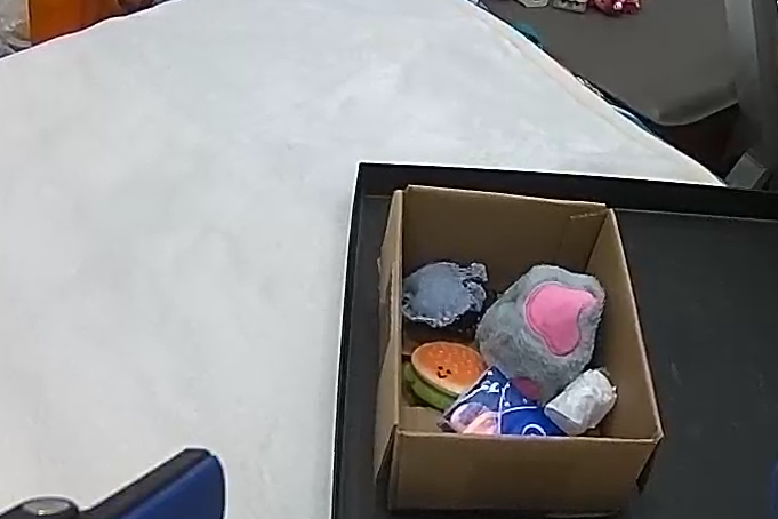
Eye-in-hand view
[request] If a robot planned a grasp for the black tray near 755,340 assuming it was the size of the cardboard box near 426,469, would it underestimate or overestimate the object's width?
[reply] underestimate
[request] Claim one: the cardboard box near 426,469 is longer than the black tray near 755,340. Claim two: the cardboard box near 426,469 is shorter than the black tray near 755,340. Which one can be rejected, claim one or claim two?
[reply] claim one
